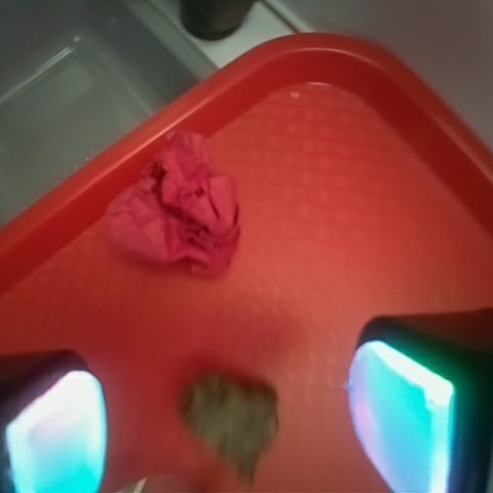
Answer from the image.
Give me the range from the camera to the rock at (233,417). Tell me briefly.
The rock at (233,417) sits 10.7 cm from the camera.
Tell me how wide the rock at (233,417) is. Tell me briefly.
The span of the rock at (233,417) from edge to edge is 3.1 cm.
